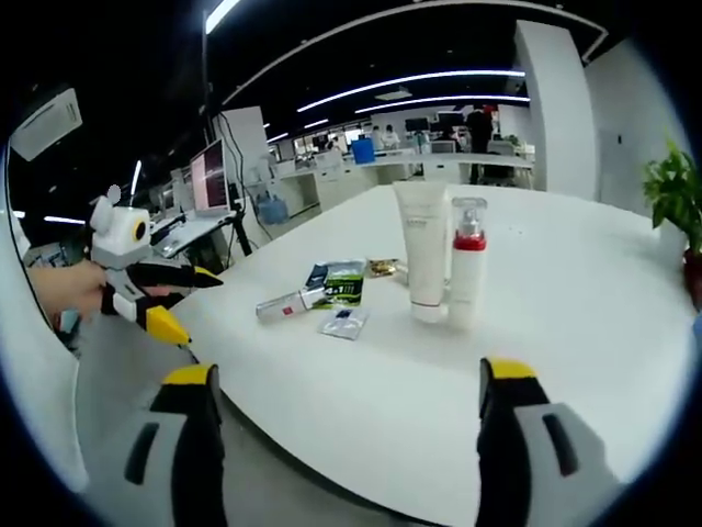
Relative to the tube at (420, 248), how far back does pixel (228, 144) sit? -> By about 3.462 m.
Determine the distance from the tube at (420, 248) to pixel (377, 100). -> I'd say 6.253 m.
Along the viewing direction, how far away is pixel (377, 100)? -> I'd say 4.868 m.
